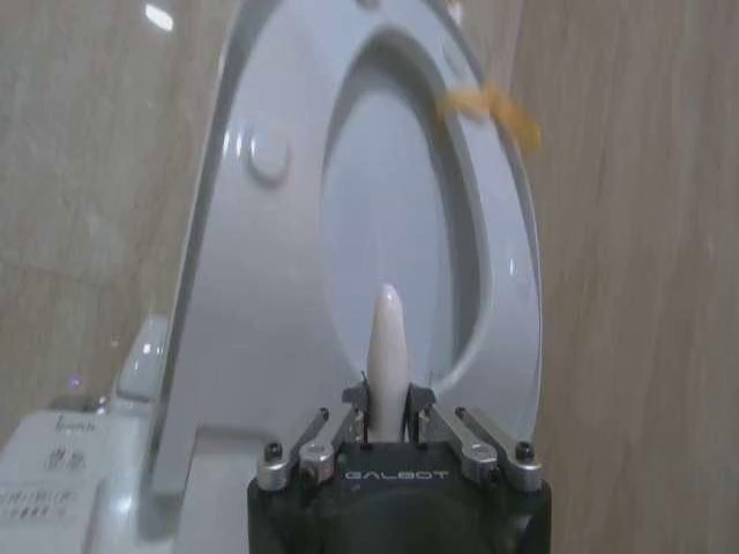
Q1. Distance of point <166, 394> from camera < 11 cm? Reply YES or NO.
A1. NO

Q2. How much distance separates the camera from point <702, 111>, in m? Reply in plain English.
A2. The z-distance from the camera to point <702, 111> is 0.586 m.

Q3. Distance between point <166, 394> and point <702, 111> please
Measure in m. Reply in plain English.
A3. The straight-line distance between point <166, 394> and point <702, 111> is 0.781 m.

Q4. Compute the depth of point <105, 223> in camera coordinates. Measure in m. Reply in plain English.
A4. The camera sees point <105, 223> at a depth of 0.511 m.

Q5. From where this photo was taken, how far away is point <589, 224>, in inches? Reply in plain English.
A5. From the lens, point <589, 224> is about 27.6 in away.

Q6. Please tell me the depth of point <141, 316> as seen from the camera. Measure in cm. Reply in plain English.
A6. Looking through the camera, point <141, 316> is about 53.9 cm away.

